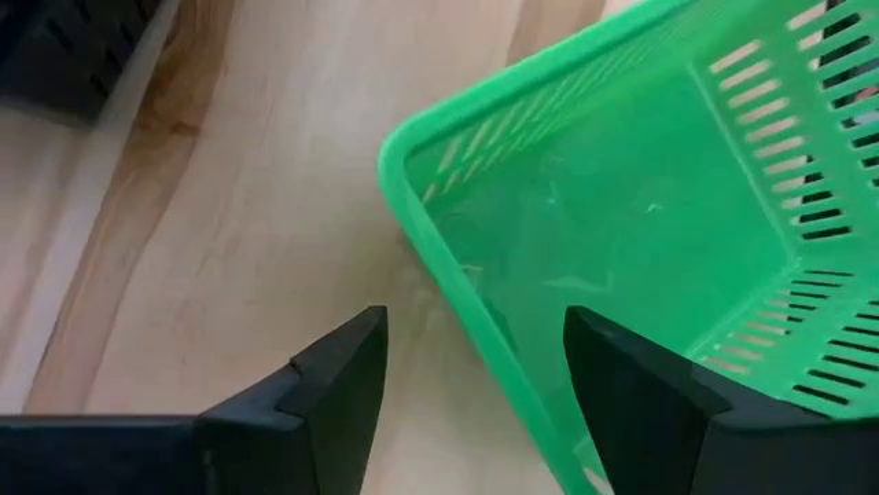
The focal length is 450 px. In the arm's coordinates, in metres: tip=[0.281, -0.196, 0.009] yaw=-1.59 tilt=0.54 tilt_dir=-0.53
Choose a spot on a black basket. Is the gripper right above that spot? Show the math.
Black basket: at (69, 39)
Going straight down, the gripper lands at: (443, 322)
Offset right in the picture ≈ -0.099 m
Offset up in the picture ≈ 0.069 m
Picture right, in the arm's axes = (cos(yaw), sin(yaw)) = (cos(-1.59), sin(-1.59)) = (-0.019, -1.000)
Picture up, in the arm's axes = (-sin(yaw), cos(yaw)) = (1.000, -0.019)
Move = offset right * picture right + offset up * picture up = -0.099 * (-0.019, -1.000) + 0.069 * (1.000, -0.019) = (0.071, 0.098) m
New position = tip + move = (0.281, -0.196) + (0.071, 0.098) = (0.352, -0.098) m
Distance to move = sqrt(0.071^2 + 0.098^2) = 0.121 m
Lined up (within 0.02 m)? 0.121 >= 0.02, so no
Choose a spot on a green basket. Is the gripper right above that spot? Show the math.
Green basket: at (639, 183)
Going straight down, the gripper lands at: (443, 322)
Offset right in the picture ≈ 0.079 m
Offset up in the picture ≈ 0.052 m
Picture right, in the arm's axes = (cos(yaw), sin(yaw)) = (cos(-1.59), sin(-1.59)) = (-0.019, -1.000)
Picture up, in the arm's axes = (-sin(yaw), cos(yaw)) = (1.000, -0.019)
Move = offset right * picture right + offset up * picture up = 0.079 * (-0.019, -1.000) + 0.052 * (1.000, -0.019) = (0.050, -0.080) m
New position = tip + move = (0.281, -0.196) + (0.050, -0.080) = (0.331, -0.276) m
Distance to move = sqrt(0.050^2 + (-0.080)^2) = 0.094 m
Lined up (within 0.02 m)? 0.094 >= 0.02, so no
